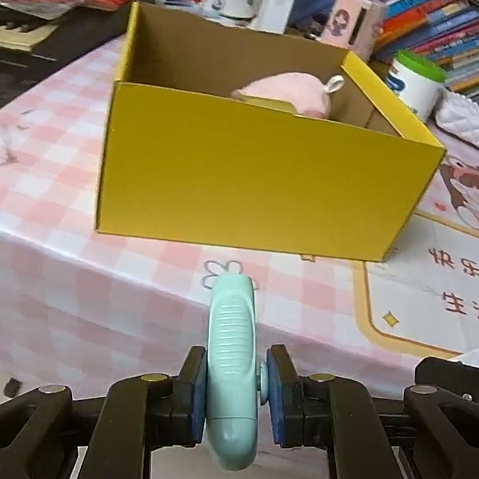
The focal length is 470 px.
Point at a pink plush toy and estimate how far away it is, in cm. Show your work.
Position in the image: (302, 89)
Endpoints: (237, 89), (329, 97)
Apparent size = √((329 − 237)² + (97 − 89)²) = 92 px
Actual size ≈ 9.3 cm
Depth = focal length × actual size / apparent size = 470 × 9.3 / 92 = 47.5 cm
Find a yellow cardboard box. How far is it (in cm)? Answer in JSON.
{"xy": [201, 166], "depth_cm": 30.1}
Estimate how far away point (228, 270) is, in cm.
33.6
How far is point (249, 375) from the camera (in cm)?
13.0
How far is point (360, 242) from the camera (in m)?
0.375
